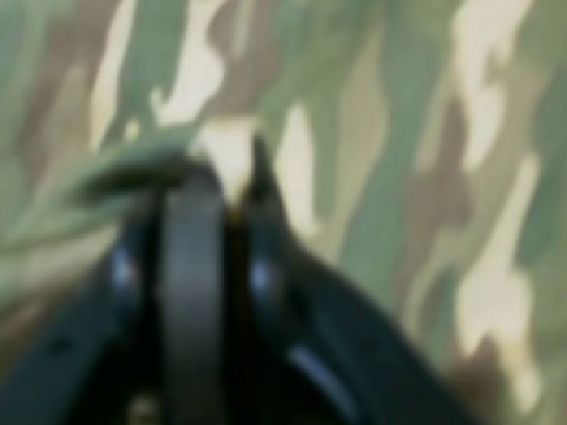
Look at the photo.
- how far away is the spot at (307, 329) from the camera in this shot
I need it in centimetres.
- roughly 8.6 centimetres
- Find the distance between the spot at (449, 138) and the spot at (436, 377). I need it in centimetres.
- roughly 11.9 centimetres
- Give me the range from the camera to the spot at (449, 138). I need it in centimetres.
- roughly 18.9 centimetres
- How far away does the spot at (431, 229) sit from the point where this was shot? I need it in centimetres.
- roughly 18.3 centimetres
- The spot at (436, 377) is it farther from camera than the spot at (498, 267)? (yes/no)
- no
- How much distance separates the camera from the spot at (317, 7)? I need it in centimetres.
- roughly 19.4 centimetres
